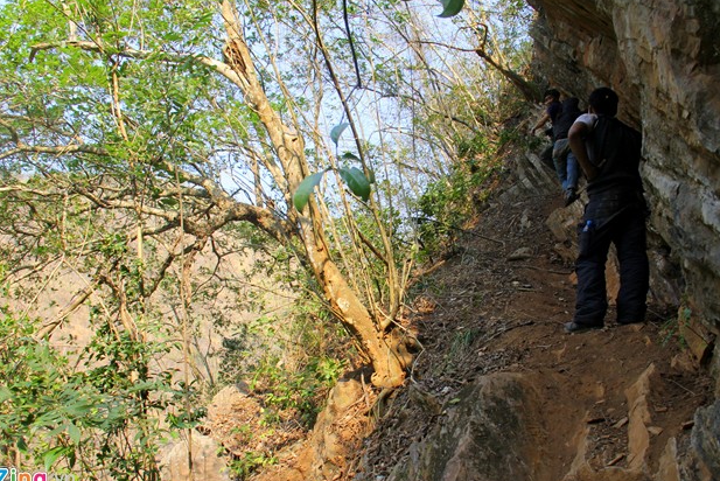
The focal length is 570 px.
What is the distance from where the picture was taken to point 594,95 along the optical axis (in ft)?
15.7

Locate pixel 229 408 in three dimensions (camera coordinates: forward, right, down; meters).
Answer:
(9.28, -2.12, 2.72)

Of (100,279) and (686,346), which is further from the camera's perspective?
(100,279)

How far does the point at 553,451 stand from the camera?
3820mm

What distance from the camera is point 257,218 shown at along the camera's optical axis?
7272 mm

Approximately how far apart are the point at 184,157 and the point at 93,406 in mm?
2954

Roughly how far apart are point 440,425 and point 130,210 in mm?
5280

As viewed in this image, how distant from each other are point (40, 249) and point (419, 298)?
449 centimetres

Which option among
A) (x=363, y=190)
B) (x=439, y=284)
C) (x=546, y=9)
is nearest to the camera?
(x=363, y=190)

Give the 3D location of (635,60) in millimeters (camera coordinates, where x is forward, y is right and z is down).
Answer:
(3651, 1745, -1141)

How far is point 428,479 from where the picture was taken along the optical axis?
4.24 metres

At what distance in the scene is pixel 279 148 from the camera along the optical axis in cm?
622

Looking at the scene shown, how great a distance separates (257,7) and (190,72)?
2.01m

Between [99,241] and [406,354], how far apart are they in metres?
3.33

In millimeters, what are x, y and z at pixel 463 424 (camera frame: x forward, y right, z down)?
(4232, 768, 1360)

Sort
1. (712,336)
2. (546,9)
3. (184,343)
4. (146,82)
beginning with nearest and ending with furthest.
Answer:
1. (712,336)
2. (184,343)
3. (146,82)
4. (546,9)

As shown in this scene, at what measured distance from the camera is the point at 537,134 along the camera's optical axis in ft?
29.5

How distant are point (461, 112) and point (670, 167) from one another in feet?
29.7

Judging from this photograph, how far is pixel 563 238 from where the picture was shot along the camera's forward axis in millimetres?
7194

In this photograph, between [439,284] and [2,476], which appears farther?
[439,284]

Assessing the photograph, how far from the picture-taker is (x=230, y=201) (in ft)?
23.6

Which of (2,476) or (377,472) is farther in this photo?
(377,472)

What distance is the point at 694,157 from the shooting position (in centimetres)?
315
